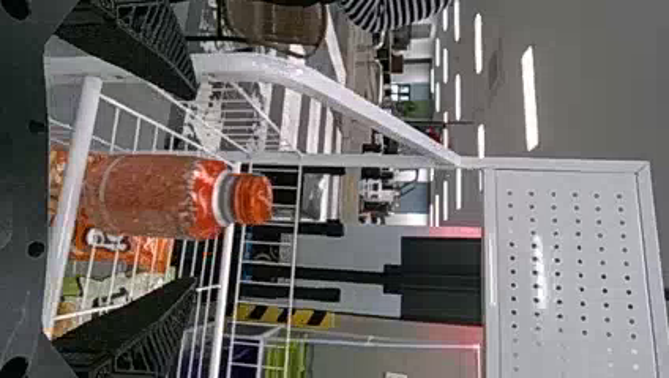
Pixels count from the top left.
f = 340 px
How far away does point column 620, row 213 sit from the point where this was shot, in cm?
40.5cm
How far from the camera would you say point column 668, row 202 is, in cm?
201.2cm
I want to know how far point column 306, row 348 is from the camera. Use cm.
181.0cm
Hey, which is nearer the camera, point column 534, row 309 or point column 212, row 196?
point column 212, row 196
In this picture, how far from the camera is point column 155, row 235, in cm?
25.2cm
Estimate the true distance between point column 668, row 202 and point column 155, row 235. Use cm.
275.0cm
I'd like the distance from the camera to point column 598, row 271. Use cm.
39.7cm
